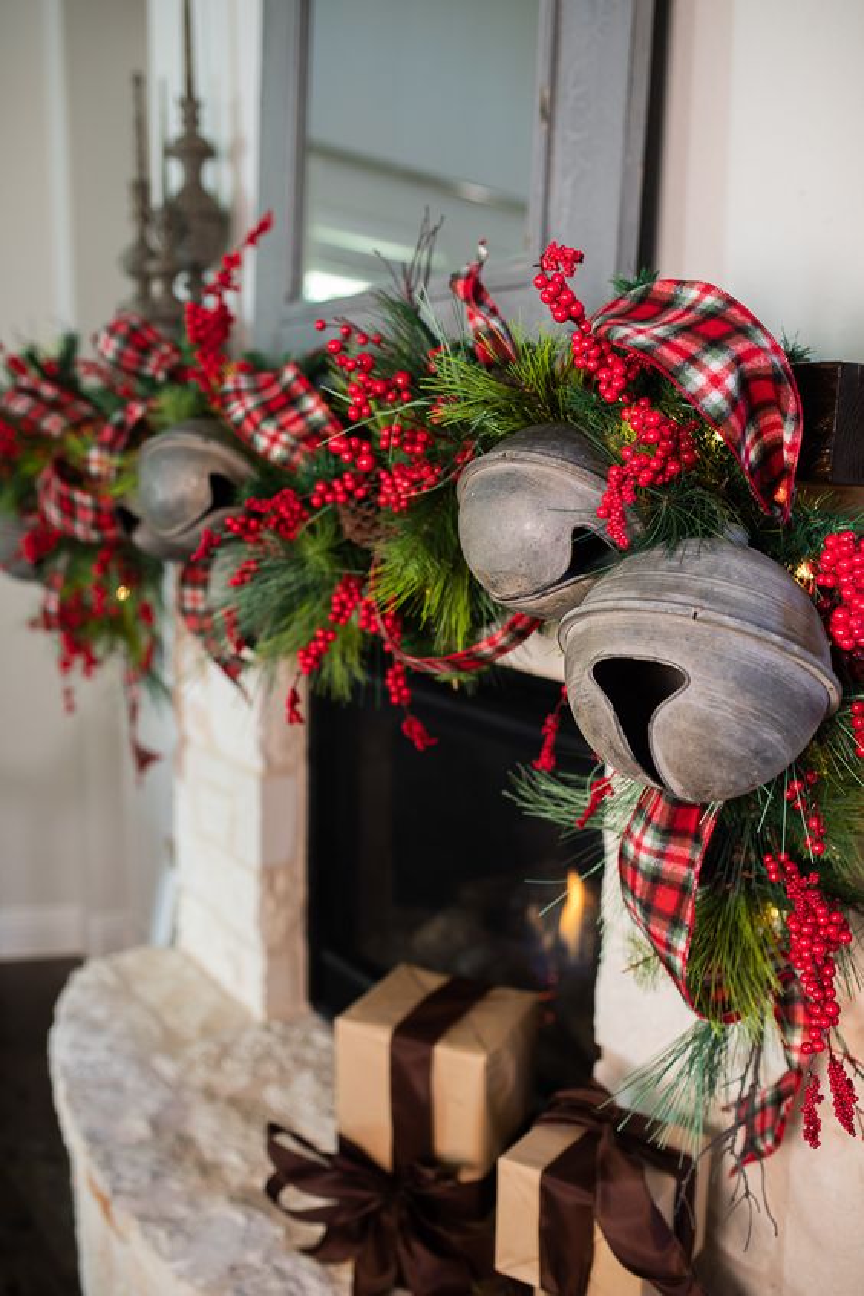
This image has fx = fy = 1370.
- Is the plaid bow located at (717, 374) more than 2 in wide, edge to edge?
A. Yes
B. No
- A
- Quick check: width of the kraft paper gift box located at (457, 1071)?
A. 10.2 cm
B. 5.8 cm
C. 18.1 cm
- C
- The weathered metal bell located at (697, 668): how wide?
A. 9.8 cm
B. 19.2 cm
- B
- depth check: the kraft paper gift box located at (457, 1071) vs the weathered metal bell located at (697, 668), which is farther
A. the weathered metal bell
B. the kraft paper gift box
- B
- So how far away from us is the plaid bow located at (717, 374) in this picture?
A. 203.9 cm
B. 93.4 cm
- B
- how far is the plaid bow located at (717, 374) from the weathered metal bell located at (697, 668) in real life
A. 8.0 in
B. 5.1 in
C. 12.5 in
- A
